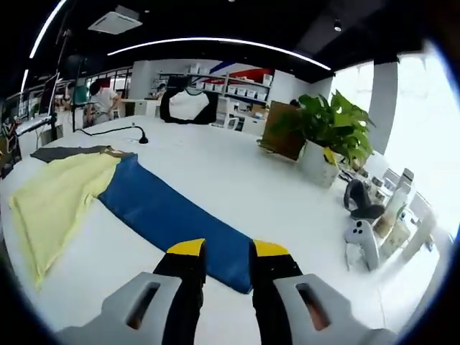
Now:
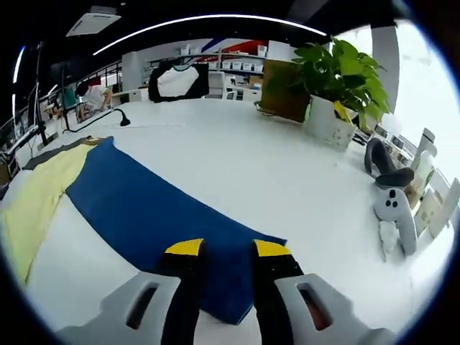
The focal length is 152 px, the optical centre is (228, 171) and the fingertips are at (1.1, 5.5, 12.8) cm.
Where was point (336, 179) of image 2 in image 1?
[316, 211]
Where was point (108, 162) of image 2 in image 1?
[135, 178]
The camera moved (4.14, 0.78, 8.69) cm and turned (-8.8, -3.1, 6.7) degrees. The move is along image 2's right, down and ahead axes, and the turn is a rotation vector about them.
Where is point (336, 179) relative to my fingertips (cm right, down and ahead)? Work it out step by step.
Match in image 1: (316, 211)
Lens distortion: too large to triangulate
Depth ≈ 22.9 cm
Right of the camera ≈ 19.9 cm
Down from the camera ≈ 1.4 cm
From the fingertips = (right, down, depth) - fingertips = (19.9, 1.4, 22.9) - (1.1, 5.5, 12.8) = (18.8, -4.1, 10.1) cm
Would the fingertips close on that exact spot? no
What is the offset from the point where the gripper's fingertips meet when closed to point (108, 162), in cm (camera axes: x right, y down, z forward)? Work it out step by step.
Match in image 1: (135, 178)
Lens distortion: too large to triangulate
Depth ≈ 21.4 cm
Right of the camera ≈ -21.9 cm
Down from the camera ≈ -1.8 cm
From the fingertips = (right, down, depth) - fingertips = (-21.9, -1.8, 21.4) - (1.1, 5.5, 12.8) = (-23.0, -7.3, 8.6) cm
Would the fingertips close on that exact spot? no
